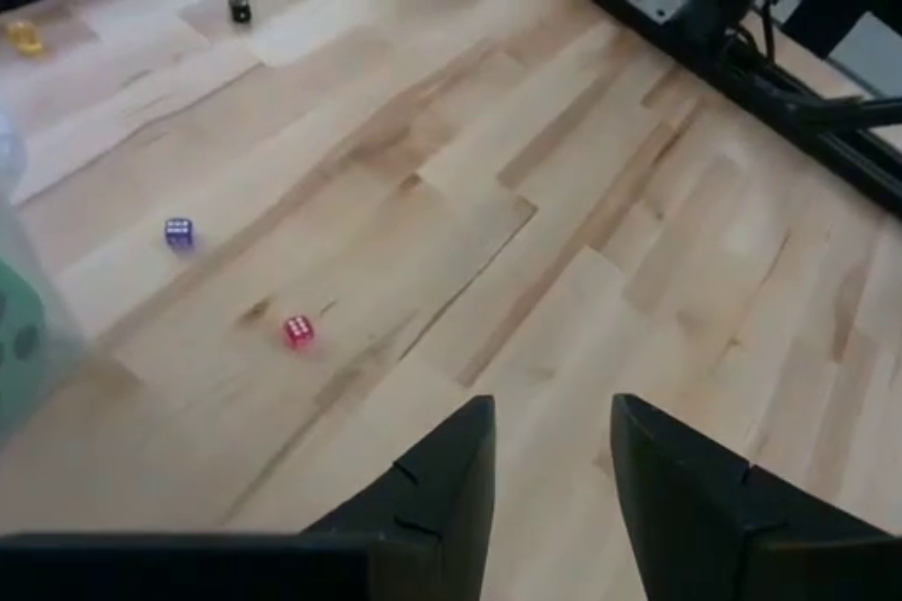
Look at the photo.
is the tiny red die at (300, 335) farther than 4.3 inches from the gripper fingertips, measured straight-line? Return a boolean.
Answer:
true
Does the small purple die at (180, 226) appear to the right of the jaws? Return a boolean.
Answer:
false
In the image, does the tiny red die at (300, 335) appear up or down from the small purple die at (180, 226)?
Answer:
down
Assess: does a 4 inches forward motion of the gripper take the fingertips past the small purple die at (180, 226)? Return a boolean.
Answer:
false
